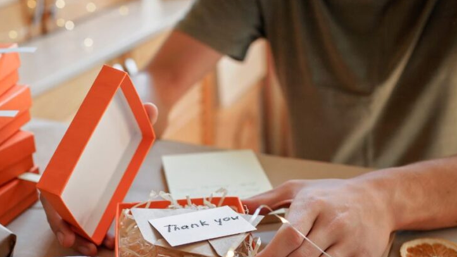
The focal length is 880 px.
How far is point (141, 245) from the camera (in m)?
0.763
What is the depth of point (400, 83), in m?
1.122
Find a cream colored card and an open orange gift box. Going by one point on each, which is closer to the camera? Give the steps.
Cream colored card: pixel (214, 173), depth ≈ 96.1 cm
Open orange gift box: pixel (107, 182), depth ≈ 83.1 cm
Depths: 83.1 < 96.1
Closer: open orange gift box
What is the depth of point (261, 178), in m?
0.947
